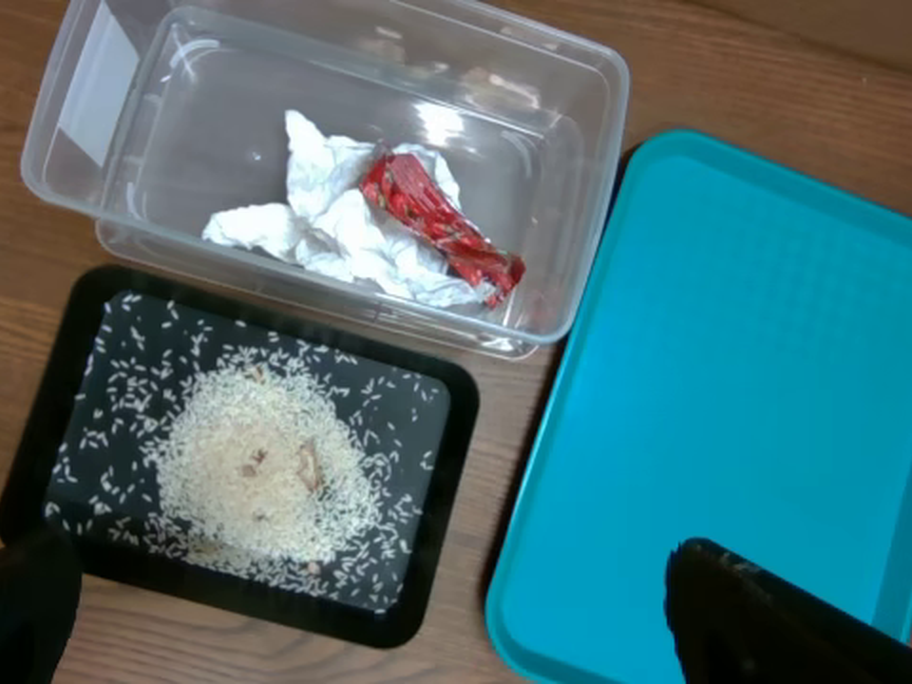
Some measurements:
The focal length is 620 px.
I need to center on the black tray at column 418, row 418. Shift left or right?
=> right
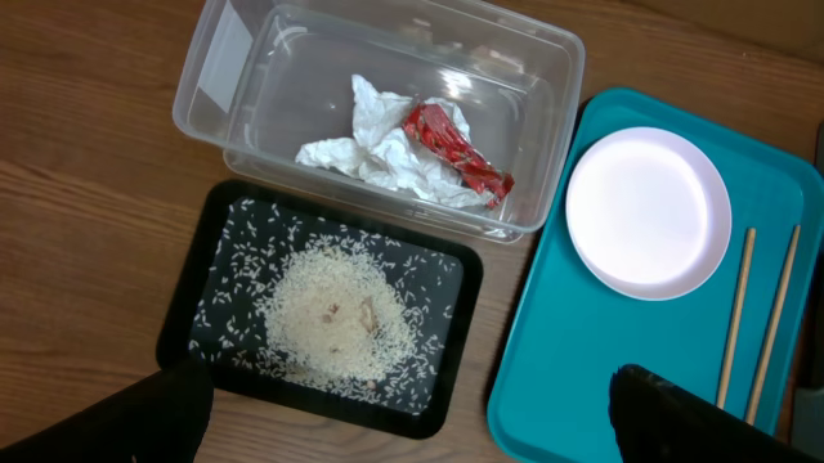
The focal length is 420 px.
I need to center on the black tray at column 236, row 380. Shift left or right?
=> left
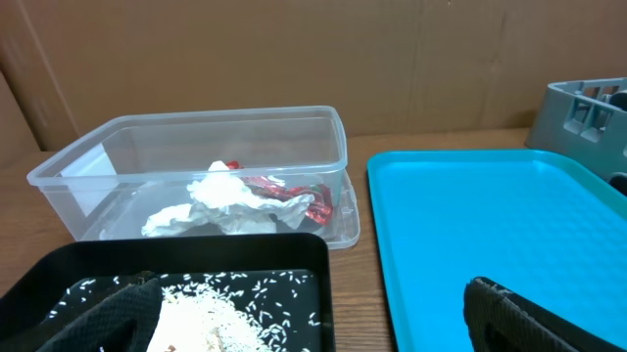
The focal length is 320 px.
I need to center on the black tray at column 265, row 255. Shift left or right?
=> left
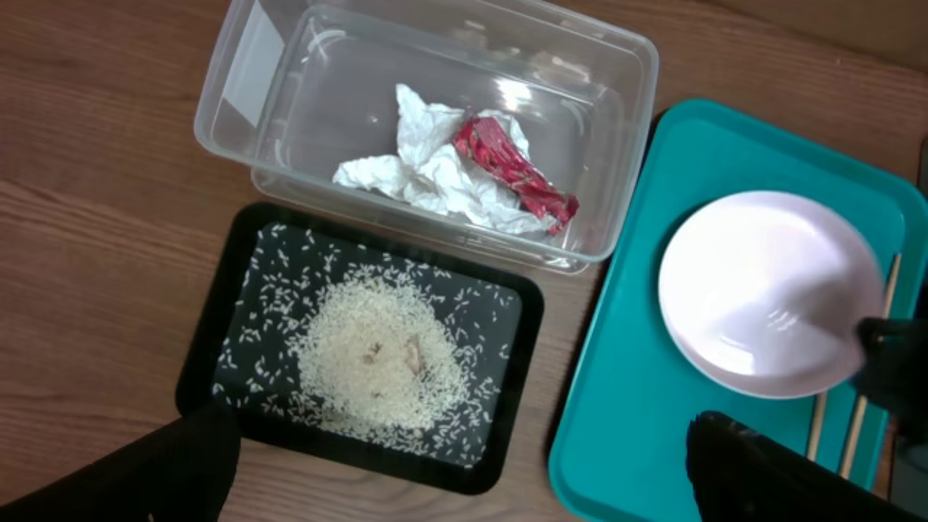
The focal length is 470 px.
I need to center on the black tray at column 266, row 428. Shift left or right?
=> left
